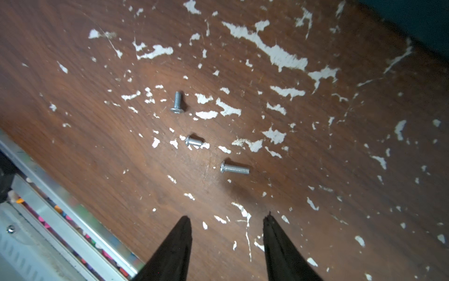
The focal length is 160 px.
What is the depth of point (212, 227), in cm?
14.1
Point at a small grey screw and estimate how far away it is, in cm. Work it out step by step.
Location: (225, 168)
Edge pixels: (220, 166), (248, 168)
Span in the image = sqrt((248 - 220)**2 + (168 - 166)**2) = 28 px
Physical span ~ 2.2 cm
Distance = focal length * physical span / span in the image = 160 * 2.2 / 28 = 12.6 cm
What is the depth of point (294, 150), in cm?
11.9
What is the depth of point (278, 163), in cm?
12.3
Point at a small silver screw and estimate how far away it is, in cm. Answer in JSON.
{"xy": [190, 141], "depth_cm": 13.0}
